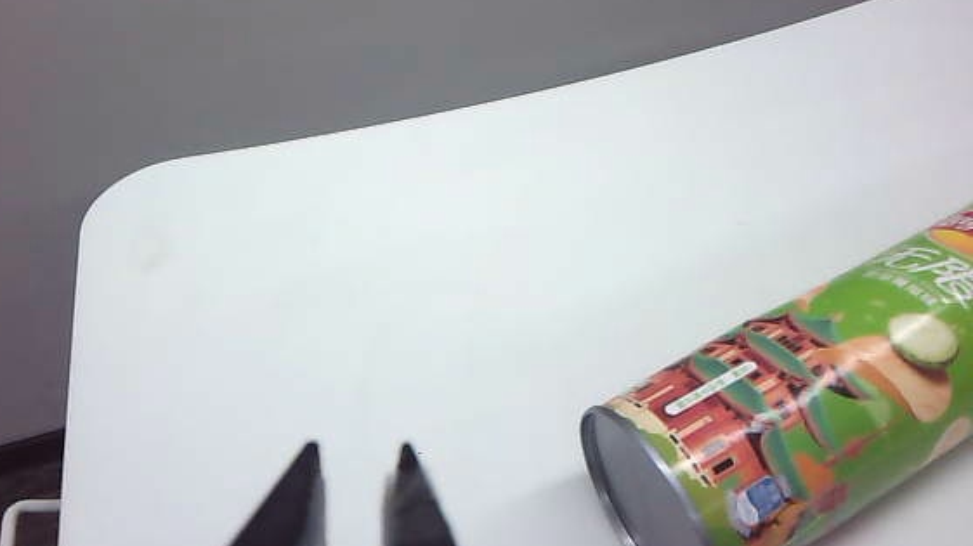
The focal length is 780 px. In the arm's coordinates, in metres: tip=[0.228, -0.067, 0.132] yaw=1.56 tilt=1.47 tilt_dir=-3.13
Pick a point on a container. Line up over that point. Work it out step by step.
Container: pixel (755, 442)
Going straight down, the gripper lands: below the picture
Error right in the picture: about 0.085 m
Error up in the picture: about 0.087 m
Picture right, in the arm's axes = (cos(yaw), sin(yaw)) = (cos(1.56), sin(1.56)) = (0.011, 1.000)
Picture up, in the arm's axes = (-sin(yaw), cos(yaw)) = (-1.000, 0.011)
Move = error right * picture right + error up * picture up = 0.085 * (0.011, 1.000) + 0.087 * (-1.000, 0.011) = (-0.086, 0.086) m
Goal = tip + move = (0.228, -0.067) + (-0.086, 0.086) = (0.142, 0.019) m
Distance to move = sqrt((-0.086)^2 + 0.086^2) = 0.122 m
Lined up before the move (within 0.02 m)? 0.122 >= 0.02, so no
